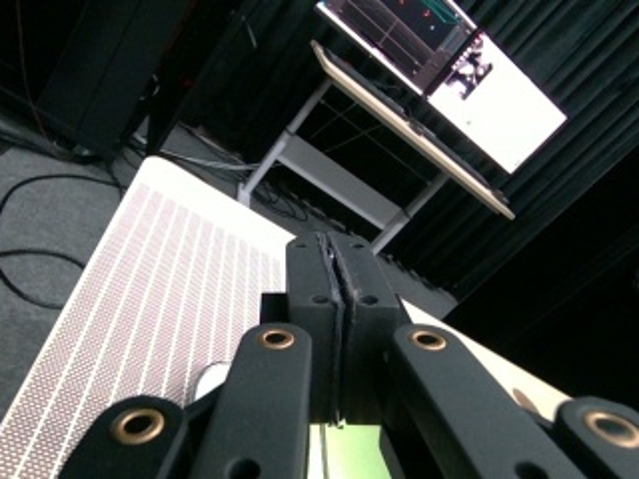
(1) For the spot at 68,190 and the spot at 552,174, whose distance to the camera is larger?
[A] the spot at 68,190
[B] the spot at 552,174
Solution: B
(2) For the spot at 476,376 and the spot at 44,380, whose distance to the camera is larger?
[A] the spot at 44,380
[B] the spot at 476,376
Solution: A
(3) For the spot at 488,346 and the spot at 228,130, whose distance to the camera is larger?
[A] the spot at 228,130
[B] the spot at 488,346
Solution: A
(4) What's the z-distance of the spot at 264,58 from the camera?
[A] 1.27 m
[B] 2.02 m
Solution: B
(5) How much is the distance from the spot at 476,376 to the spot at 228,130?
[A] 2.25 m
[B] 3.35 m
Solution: A
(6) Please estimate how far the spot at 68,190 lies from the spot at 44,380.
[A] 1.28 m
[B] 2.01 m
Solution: A
